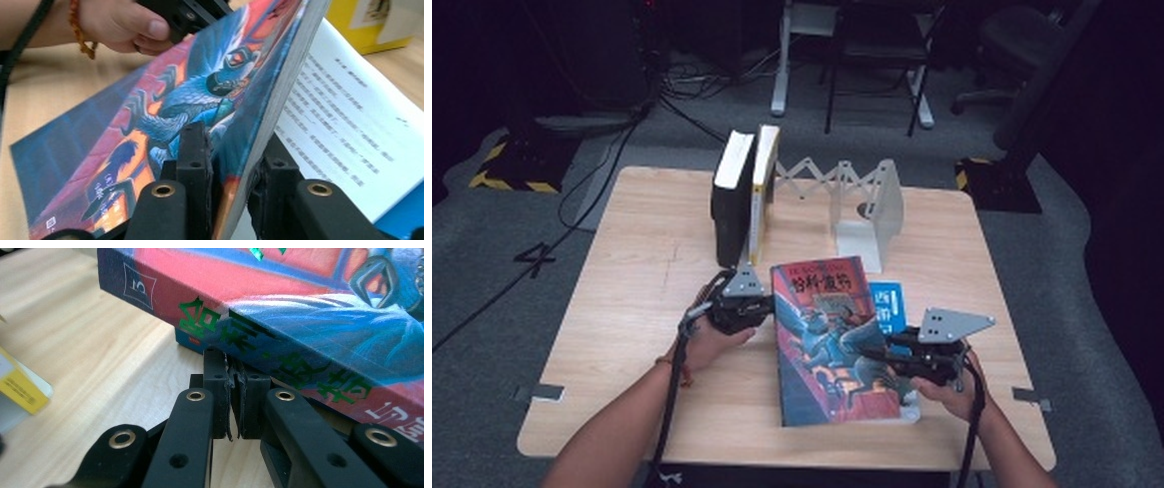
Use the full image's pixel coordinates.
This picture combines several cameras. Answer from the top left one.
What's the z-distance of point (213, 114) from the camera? About 11.2 cm.
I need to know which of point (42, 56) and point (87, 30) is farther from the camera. Point (42, 56).
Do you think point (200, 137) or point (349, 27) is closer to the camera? Point (200, 137).
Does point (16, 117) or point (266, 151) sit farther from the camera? Point (16, 117).
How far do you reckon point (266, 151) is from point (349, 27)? About 32.5 cm.
